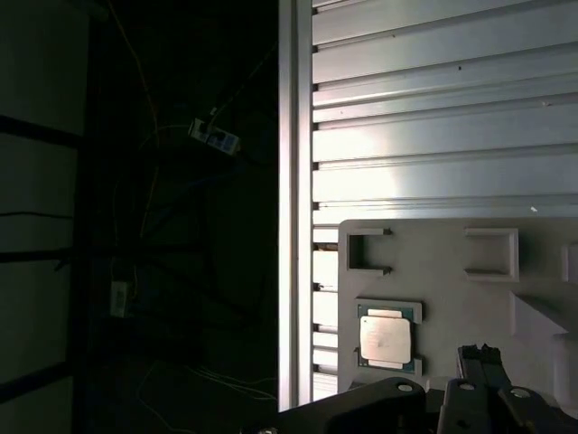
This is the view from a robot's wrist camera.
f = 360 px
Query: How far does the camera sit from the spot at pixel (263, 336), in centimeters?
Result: 124.8 cm, roughly.
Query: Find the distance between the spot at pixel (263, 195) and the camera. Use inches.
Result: Somewhere near 49.7 in.
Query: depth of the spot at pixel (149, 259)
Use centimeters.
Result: Roughly 148.5 cm from the viewpoint.
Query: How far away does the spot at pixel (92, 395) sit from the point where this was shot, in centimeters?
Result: Roughly 162.1 cm from the viewpoint.
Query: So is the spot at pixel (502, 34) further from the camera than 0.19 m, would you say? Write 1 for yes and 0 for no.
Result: 1
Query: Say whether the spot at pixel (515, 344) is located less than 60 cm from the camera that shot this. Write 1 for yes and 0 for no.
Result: 1
